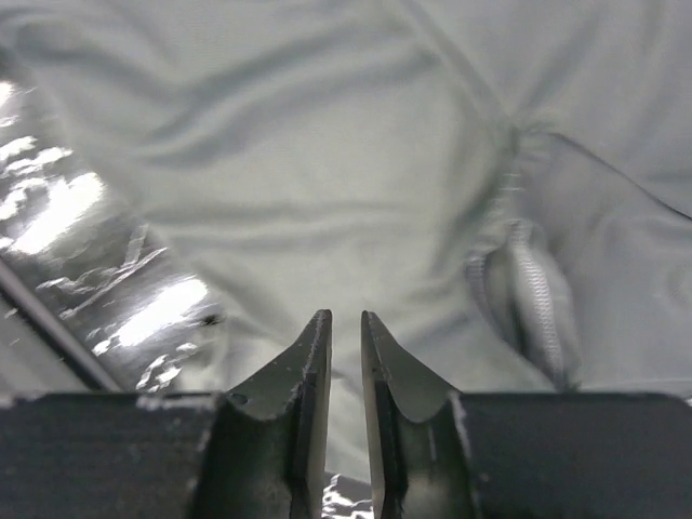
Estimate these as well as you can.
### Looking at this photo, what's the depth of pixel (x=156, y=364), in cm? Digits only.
32.3

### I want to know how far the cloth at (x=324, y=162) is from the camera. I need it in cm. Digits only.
23.2

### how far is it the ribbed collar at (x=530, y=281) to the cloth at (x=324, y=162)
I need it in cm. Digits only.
13.2

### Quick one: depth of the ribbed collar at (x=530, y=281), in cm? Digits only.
23.5

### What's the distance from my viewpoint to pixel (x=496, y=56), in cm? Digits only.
19.5

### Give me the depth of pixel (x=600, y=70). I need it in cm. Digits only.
18.9

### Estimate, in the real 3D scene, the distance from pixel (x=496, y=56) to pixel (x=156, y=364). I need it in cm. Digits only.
30.6

